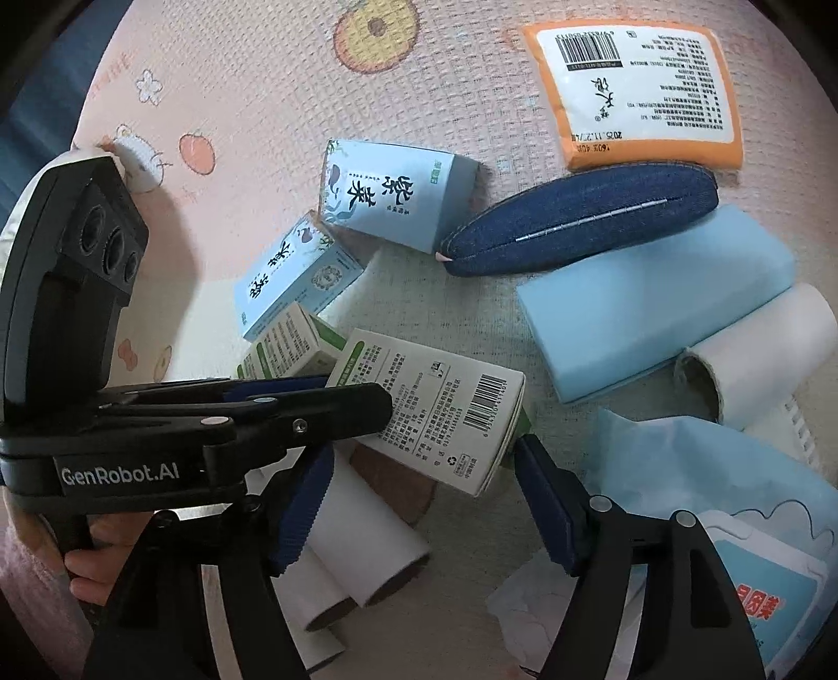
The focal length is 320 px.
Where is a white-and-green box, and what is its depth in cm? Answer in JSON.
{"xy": [430, 412], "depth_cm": 11.1}
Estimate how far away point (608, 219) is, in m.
0.122
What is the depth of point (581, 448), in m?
0.132
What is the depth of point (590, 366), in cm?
11.4
